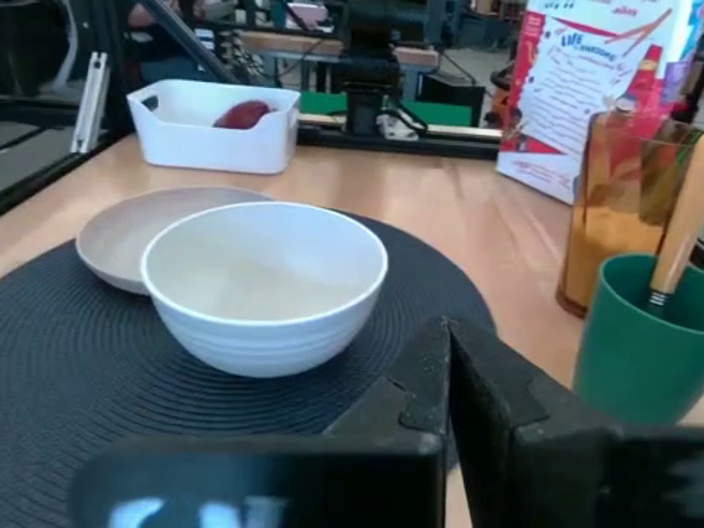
How far does the orange-handled spoon at pixel (688, 198) lie from the point of view of this shot? (Unit: millimeters) Return JSON.
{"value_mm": 259}
What's the additional depth of the point at (90, 25) compared with the point at (662, 407)? (Unit: millimeters) Return JSON.
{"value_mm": 434}
Is the point at (9, 442) nearer to the point the photo was taken from than the point at (511, 276)? Return JSON.
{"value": true}
In this picture, how far from the camera is the point at (368, 137)? (Unit: millimeters) Return JSON.
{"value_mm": 740}
